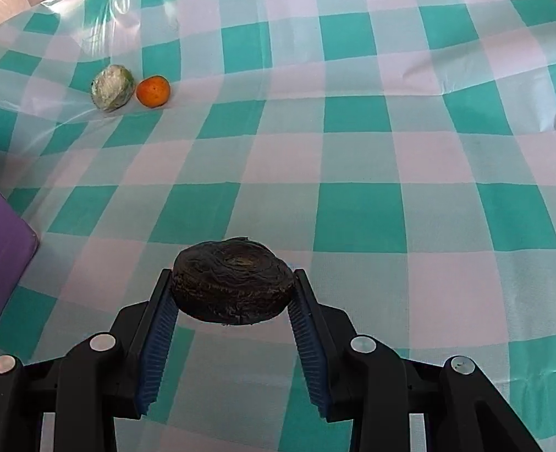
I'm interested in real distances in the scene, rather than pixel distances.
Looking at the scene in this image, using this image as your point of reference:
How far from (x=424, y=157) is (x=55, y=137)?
1.367 feet

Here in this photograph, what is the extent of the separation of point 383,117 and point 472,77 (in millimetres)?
102

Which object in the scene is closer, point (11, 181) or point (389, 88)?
point (389, 88)

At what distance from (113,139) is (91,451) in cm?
34.0

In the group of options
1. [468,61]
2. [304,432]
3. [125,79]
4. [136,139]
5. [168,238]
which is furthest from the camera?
[125,79]

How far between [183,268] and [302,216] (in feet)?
0.401

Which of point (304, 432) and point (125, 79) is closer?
point (304, 432)

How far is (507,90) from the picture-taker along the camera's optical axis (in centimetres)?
23.5

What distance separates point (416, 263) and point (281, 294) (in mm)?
111

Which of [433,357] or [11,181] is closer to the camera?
[433,357]

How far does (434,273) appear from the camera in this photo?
17.7cm

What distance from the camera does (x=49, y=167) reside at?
1.039ft

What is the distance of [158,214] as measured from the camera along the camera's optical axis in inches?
9.43

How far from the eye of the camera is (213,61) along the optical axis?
0.352 meters

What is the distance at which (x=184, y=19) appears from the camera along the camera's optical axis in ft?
1.130

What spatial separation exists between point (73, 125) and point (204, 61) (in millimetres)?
188

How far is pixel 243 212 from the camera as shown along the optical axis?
228 millimetres

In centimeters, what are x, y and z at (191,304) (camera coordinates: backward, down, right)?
(-10.4, 2.5, -2.7)

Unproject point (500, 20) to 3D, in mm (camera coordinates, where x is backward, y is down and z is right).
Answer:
(-244, -198, 239)

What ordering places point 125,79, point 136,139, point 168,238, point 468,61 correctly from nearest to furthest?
point 168,238 → point 468,61 → point 136,139 → point 125,79

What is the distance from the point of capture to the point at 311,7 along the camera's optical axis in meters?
0.315

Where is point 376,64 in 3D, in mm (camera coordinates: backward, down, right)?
(-306, -159, 104)

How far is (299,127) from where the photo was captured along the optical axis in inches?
10.87
